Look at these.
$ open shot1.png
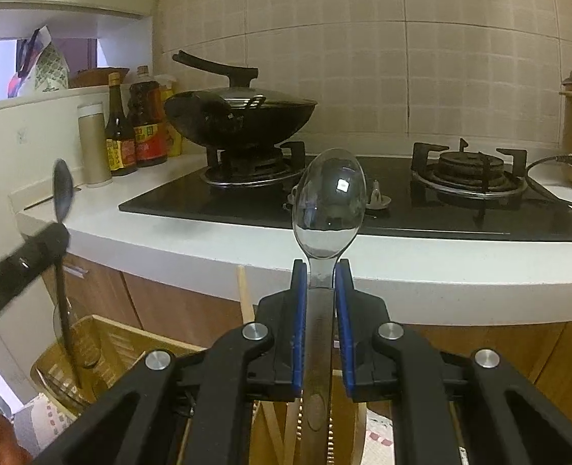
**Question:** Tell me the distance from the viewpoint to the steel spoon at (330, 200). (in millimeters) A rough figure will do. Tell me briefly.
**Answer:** Somewhere near 125 millimeters.

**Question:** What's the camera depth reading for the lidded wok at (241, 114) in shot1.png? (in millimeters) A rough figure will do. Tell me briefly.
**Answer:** Depth: 458 millimeters.

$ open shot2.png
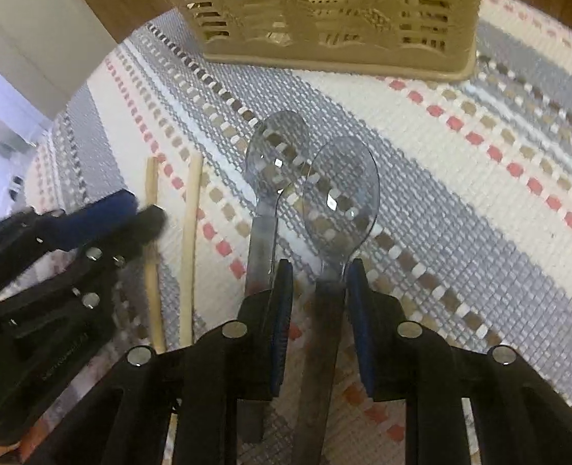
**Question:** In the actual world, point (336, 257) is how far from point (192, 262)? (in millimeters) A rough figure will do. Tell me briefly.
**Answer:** 73 millimeters

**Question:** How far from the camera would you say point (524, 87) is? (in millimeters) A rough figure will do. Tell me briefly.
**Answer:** Close to 123 millimeters.

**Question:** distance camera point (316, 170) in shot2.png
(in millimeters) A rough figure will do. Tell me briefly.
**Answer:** Close to 148 millimeters.

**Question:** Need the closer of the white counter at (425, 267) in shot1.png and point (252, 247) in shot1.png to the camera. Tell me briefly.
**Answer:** The white counter at (425, 267) in shot1.png is in front.

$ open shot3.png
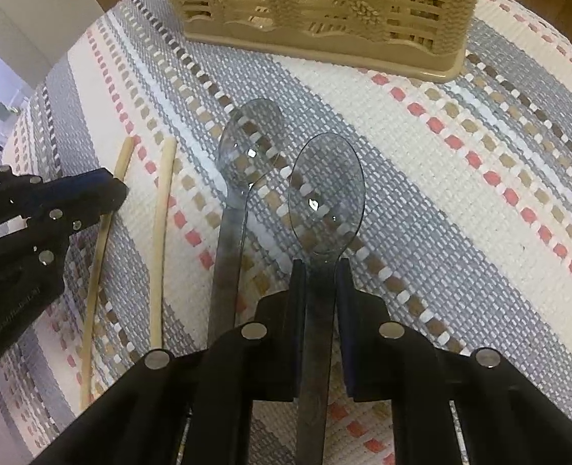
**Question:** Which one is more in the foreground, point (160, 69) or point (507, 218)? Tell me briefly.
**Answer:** It looks like point (507, 218) is nearer.

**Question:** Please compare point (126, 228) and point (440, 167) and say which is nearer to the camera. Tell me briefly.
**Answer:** Point (440, 167) is closest.

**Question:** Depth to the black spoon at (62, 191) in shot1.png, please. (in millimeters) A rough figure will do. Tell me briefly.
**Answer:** It's 158 millimeters away.

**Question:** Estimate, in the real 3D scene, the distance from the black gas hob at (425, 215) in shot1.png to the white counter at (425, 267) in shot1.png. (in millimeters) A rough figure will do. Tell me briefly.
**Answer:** Just about 120 millimeters.

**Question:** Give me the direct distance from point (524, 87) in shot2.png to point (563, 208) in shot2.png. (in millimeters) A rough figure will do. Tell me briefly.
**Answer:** Approximately 74 millimeters.

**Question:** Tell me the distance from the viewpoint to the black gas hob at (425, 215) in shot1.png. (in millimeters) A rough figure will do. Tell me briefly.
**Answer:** That's 368 millimeters.

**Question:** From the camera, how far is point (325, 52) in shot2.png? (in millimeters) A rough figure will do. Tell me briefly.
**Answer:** Depth: 151 millimeters.

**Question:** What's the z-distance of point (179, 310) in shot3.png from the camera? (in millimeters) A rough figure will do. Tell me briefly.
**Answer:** 144 millimeters or so.

